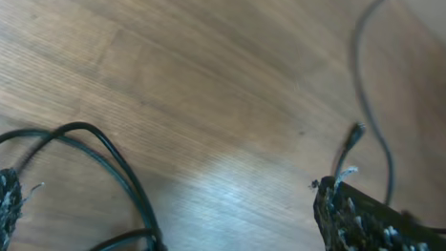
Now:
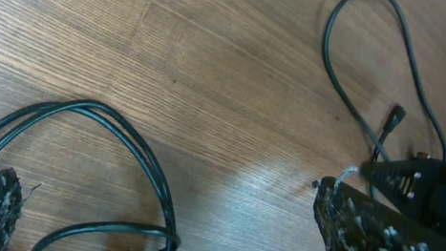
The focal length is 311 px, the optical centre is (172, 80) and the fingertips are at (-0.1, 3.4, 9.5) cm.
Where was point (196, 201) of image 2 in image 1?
[167, 220]
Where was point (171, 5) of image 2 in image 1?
[138, 31]
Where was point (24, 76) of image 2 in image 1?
out of view
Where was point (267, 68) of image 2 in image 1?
[233, 88]
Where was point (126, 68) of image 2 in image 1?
[95, 92]
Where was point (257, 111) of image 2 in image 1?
[224, 129]
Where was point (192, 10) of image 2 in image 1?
[158, 36]
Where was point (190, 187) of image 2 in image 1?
[161, 206]
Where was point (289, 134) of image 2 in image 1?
[257, 150]
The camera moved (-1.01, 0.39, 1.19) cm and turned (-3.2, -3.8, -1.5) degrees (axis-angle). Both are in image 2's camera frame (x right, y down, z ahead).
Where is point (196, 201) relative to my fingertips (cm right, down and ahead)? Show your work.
Same point in image 1: (167, 220)
Lens distortion: small
Corrected for the turn = (167, 220) rotated by (3.2, 3.8, 1.5) degrees = (184, 200)
Disparity in x = 184 - 196 = -12 px
Pixels from centre = 184 - 172 = 12 px
Depth = (focal length × move right - pixels from centre × move ahead) / disparity = (311 × (-1.01) - 12 × 1.19) / (-12) = (-314.11 - 14.28) / (-12) = -328.39 / (-12) = 27.4 cm
Right of the camera ≈ 2.1 cm
Down from the camera ≈ 10.8 cm
Offset = (right, down, depth) - fingertips = (2.1, 10.8, 27.4) - (-0.1, 3.4, 9.5) = (2.2, 7.4, 17.9) cm
Between the fingers? no
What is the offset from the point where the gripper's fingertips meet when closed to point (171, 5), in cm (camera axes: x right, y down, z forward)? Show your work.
Same point in image 1: (138, 31)
Lens distortion: small
Corrected for the turn = (138, 31) rotated by (3.2, 3.8, 1.5) degrees = (160, 13)
Disparity in x = 160 - 171 = -11 px
Pixels from centre = 160 - 172 = -12 px
Depth = (focal length × move right - pixels from centre × move ahead) / disparity = (311 × (-1.01) - (-12) × 1.19) / (-11) = (-314.11 - (-14.28)) / (-11) = -299.83 / (-11) = 27.3 cm
Right of the camera = (x - centre x) × depth / focal length = (171 - 172) × 27.3 / 311 = -0.1 cm
Down from the camera = (y - centre y) × depth / focal length = (5 - 80) × 27.3 / 311 = -6.6 cm
Offset = (right, down, depth) - fingertips = (-0.1, -6.6, 27.3) - (-0.1, 3.4, 9.5) = (0.0, -10.0, 17.8) cm
Between the fingers? no
